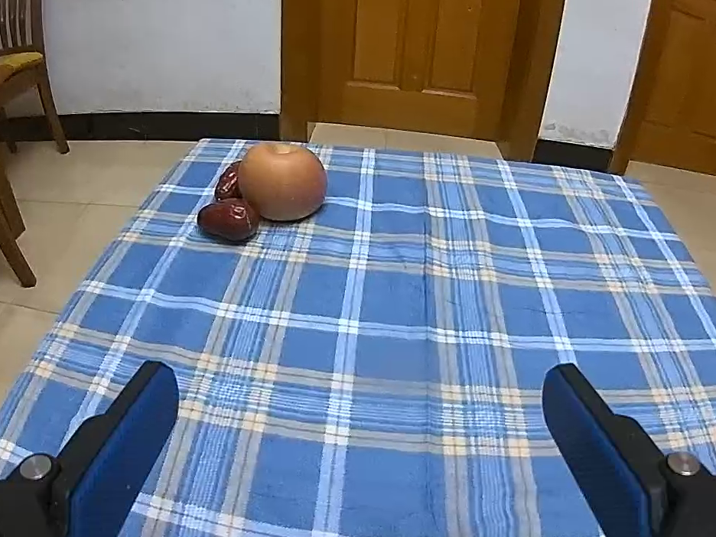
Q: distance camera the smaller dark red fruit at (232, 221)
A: roughly 36.8 centimeters
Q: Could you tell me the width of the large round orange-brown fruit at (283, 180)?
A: roughly 7.4 centimeters
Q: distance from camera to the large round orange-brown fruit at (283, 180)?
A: roughly 37.7 centimeters
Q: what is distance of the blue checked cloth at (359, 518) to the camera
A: roughly 20.4 centimeters
